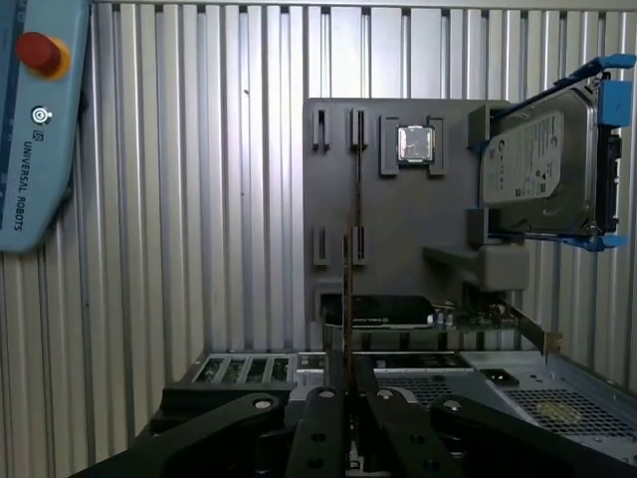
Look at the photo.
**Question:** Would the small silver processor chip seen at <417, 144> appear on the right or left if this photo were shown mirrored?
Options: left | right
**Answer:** left

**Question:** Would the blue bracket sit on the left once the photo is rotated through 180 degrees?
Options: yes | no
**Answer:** yes

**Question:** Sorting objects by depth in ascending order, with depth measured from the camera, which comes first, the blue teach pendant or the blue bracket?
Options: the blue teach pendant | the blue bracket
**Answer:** the blue bracket

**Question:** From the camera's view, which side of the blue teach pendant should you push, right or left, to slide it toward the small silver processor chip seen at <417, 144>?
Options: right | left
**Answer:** left

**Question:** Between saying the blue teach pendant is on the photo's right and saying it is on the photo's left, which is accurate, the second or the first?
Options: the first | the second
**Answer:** the second

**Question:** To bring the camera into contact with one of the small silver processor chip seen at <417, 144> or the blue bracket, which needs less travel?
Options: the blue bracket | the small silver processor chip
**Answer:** the blue bracket

